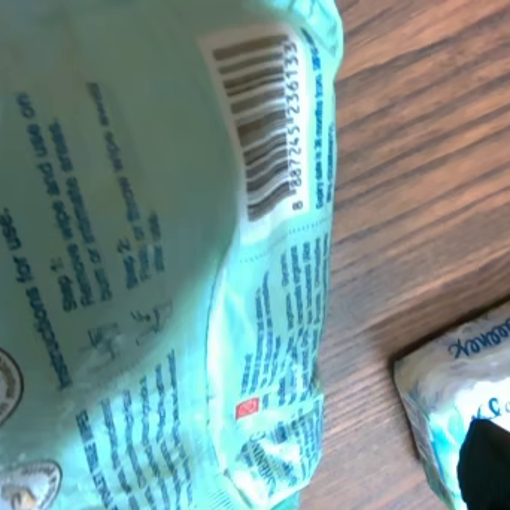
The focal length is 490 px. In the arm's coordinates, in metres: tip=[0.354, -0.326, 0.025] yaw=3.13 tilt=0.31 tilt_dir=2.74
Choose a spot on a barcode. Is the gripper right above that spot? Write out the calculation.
Barcode: pixel (255, 58)
Spot straight below the gripper: (203, 342)
Gap right in the picture: about 0.006 m
Gap up in the picture: about 0.068 m
Picture right, in the arm's axes = (cos(yaw), sin(yaw)) = (cos(3.13), sin(3.13)) = (-1.000, 0.012)
Picture up, in the arm's axes = (-sin(yaw), cos(yaw)) = (-0.012, -1.000)
Move = gap right * picture right + gap up * picture up = 0.006 * (-1.000, 0.012) + 0.068 * (-0.012, -1.000) = (-0.007, -0.068) m
New position = tip + move = (0.354, -0.326) + (-0.007, -0.068) = (0.347, -0.394) m
Distance to move = sqrt((-0.007)^2 + (-0.068)^2) = 0.068 m
Lined up (within 0.02 m)? 0.068 >= 0.02, so no
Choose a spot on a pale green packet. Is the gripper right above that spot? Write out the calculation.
Pale green packet: pixel (49, 163)
Spot straight below the gripper: (203, 342)
Gap right in the picture: about -0.023 m
Gap up in the picture: about 0.059 m
Picture right, in the arm's axes = (cos(yaw), sin(yaw)) = (cos(3.13), sin(3.13)) = (-1.000, 0.012)
Picture up, in the arm's axes = (-sin(yaw), cos(yaw)) = (-0.012, -1.000)
Move = gap right * picture right + gap up * picture up = -0.023 * (-1.000, 0.012) + 0.059 * (-0.012, -1.000) = (0.022, -0.059) m
New position = tip + move = (0.354, -0.326) + (0.022, -0.059) = (0.376, -0.385) m
Distance to move = sqrt(0.022^2 + (-0.059)^2) = 0.063 m
Lined up (within 0.02 m)? 0.063 >= 0.02, so no
